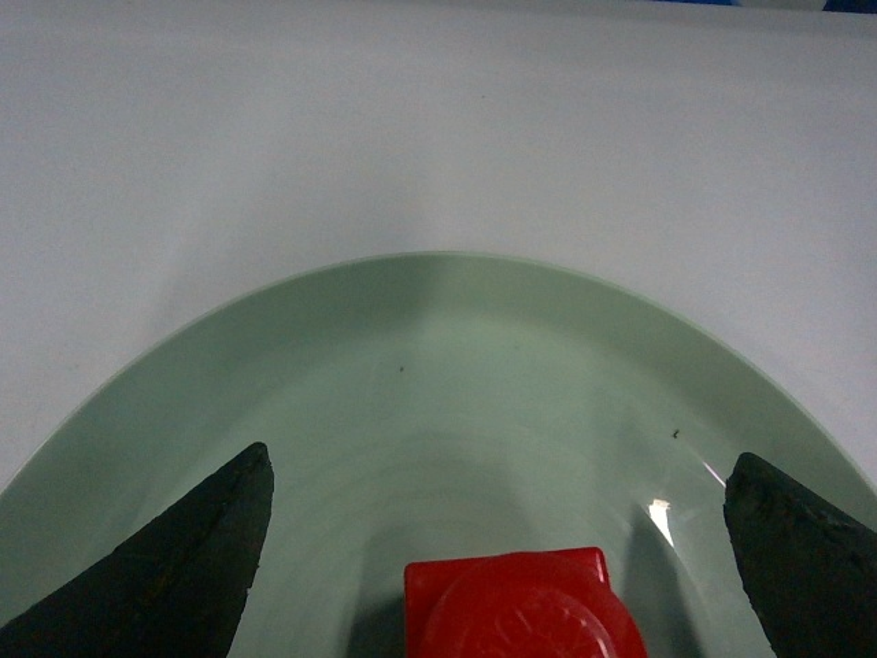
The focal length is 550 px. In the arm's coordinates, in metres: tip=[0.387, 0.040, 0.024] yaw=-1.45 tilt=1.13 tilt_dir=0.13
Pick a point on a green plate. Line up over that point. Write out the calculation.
Green plate: pixel (448, 405)
Spot straight below the gripper: (485, 505)
Gap right in the picture ~ -0.008 m
Gap up in the picture ~ 0.024 m
Picture right, in the arm's axes = (cos(yaw), sin(yaw)) = (cos(-1.45), sin(-1.45)) = (0.121, -0.993)
Picture up, in the arm's axes = (-sin(yaw), cos(yaw)) = (0.993, 0.121)
Move = gap right * picture right + gap up * picture up = -0.008 * (0.121, -0.993) + 0.024 * (0.993, 0.121) = (0.023, 0.011) m
Target = tip + move = (0.387, 0.040) + (0.023, 0.011) = (0.410, 0.051) m
Distance to move = sqrt(0.023**2 + 0.011**2) = 0.025 m
Lined up before the move (within 0.02 m)? 0.025 >= 0.02, so no
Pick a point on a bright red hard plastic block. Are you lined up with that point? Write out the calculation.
Bright red hard plastic block: pixel (550, 603)
Spot straight below the gripper: (485, 505)
Gap right in the picture ~ 0.006 m
Gap up in the picture ~ -0.026 m
Picture right, in the arm's axes = (cos(yaw), sin(yaw)) = (cos(-1.45), sin(-1.45)) = (0.121, -0.993)
Picture up, in the arm's axes = (-sin(yaw), cos(yaw)) = (0.993, 0.121)
Move = gap right * picture right + gap up * picture up = 0.006 * (0.121, -0.993) + (-0.026) * (0.993, 0.121) = (-0.025, -0.009) m
Target = tip + move = (0.387, 0.040) + (-0.025, -0.009) = (0.362, 0.031) m
Distance to move = sqrt((-0.025)**2 + (-0.009)**2) = 0.027 m
Lined up (within 0.02 m)? 0.027 >= 0.02, so no
